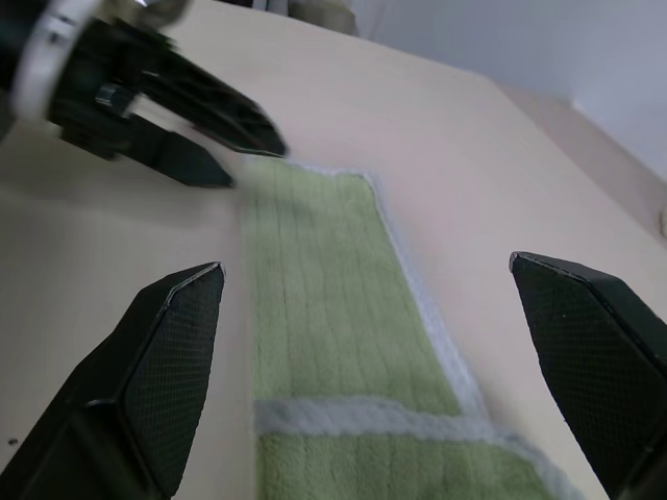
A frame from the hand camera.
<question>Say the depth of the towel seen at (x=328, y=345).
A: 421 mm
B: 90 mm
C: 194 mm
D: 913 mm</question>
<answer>C</answer>
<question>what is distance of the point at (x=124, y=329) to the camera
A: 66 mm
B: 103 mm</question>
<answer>A</answer>
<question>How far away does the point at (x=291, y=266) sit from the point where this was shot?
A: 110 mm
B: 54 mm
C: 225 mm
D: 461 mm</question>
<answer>C</answer>
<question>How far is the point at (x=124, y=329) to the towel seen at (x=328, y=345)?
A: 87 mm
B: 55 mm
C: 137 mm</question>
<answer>C</answer>
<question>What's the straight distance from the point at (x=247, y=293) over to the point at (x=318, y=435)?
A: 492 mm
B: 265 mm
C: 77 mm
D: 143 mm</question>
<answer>C</answer>
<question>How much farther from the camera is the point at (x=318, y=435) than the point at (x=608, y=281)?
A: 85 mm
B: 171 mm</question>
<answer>A</answer>
